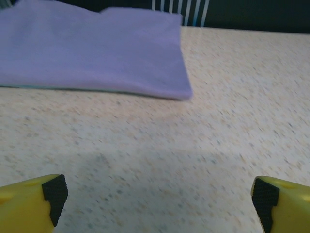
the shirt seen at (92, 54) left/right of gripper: Left
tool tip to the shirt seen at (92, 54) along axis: 18.5 cm
